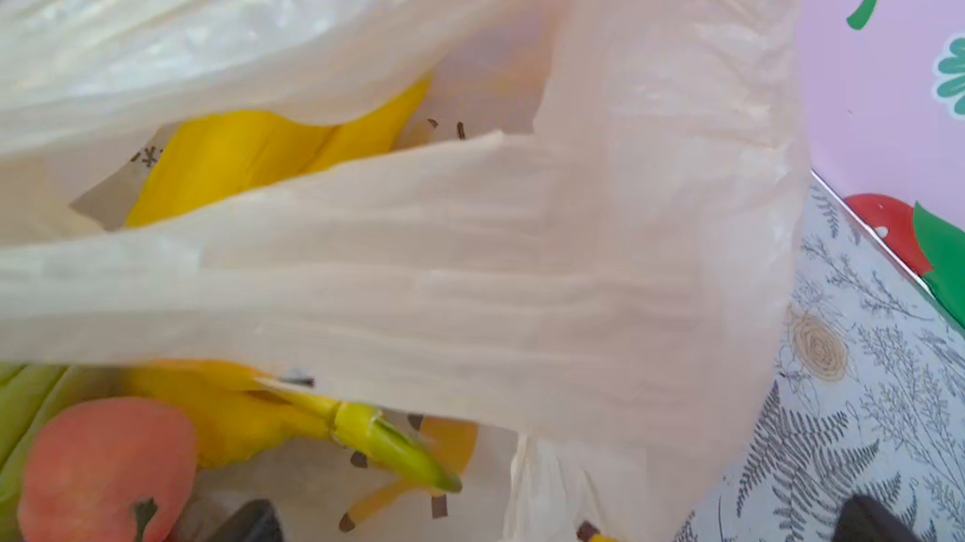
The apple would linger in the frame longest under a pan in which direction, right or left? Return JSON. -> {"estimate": "left"}
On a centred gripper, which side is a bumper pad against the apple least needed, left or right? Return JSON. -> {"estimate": "right"}
